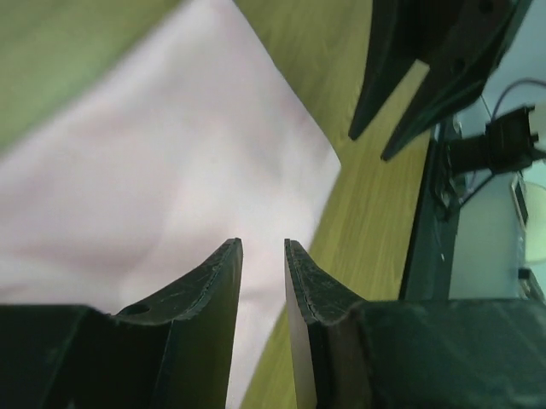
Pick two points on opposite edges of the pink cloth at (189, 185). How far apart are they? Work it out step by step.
Physical size: about 22.2 cm
Edge pixels: (49, 120), (310, 241)
Size in the image = sqrt((310 - 49)^2 + (241 - 120)^2) = 288 px
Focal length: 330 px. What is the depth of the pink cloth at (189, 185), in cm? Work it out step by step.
Distance from the camera = focal length * physical size / size in the image = 330 * 22.2 / 288 = 25.4 cm
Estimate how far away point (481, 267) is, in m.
0.668
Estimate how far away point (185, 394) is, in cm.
6.8
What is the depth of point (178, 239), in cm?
22.7
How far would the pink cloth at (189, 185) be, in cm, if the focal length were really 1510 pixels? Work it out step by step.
Distance from the camera = focal length * physical size / size in the image = 1510 * 22.2 / 288 = 116.4 cm
